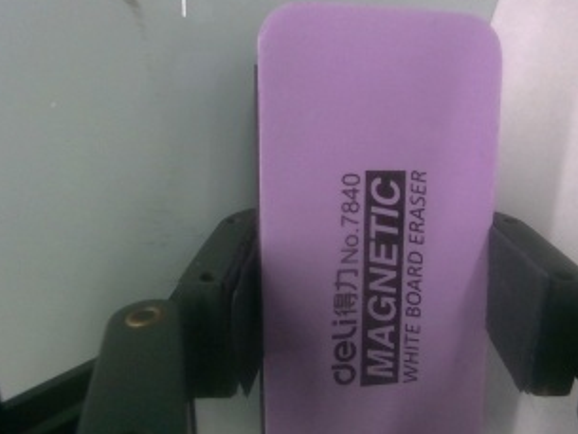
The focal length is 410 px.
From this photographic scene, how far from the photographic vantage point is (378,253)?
0.078 m

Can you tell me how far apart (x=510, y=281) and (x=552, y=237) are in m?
0.067

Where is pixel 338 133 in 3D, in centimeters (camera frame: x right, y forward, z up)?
(0.9, 7.6, 1.6)

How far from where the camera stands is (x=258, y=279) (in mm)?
80

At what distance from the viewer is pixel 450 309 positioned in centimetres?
7.9

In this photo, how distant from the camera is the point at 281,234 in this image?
77mm

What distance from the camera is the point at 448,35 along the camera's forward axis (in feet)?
0.245

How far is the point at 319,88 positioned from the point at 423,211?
0.030m

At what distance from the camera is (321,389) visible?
80 mm

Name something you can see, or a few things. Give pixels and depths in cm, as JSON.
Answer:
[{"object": "purple rectangular magnetic eraser", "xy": [376, 222], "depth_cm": 7.7}]

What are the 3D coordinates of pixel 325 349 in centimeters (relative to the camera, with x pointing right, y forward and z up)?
(0.7, 7.9, -2.6)

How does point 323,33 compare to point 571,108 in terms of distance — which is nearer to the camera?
point 323,33

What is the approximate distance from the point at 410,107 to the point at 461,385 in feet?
0.187

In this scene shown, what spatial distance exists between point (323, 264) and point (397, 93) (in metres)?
0.035

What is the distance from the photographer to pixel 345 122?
0.250ft

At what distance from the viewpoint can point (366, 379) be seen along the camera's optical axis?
0.262ft

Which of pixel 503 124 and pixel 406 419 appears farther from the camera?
pixel 503 124

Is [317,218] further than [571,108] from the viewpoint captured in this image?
No
